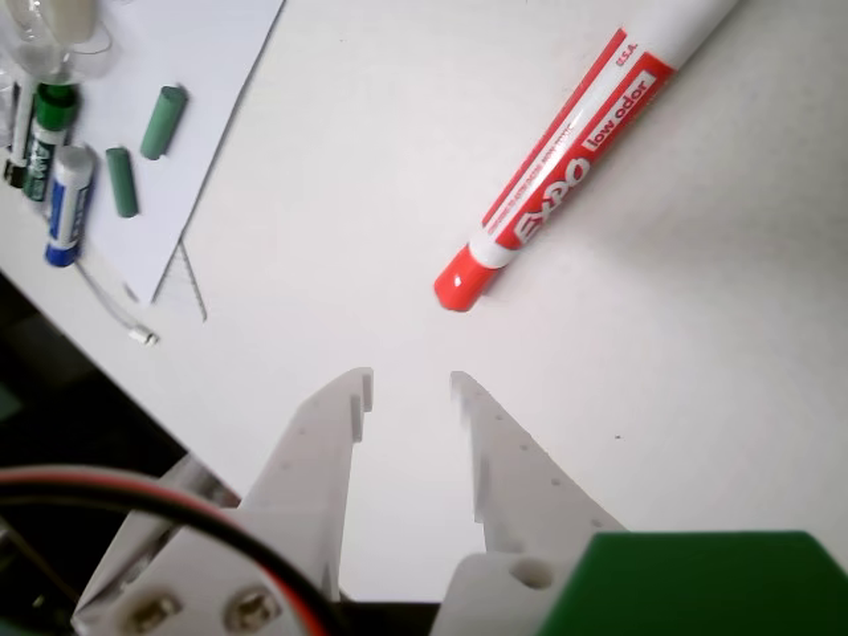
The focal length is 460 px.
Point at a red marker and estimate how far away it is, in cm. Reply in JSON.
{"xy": [583, 139], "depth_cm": 13.3}
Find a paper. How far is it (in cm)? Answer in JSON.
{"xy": [206, 143], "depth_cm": 22.4}
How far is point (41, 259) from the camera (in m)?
0.378
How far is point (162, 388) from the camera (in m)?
0.390
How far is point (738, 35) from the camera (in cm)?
11.6
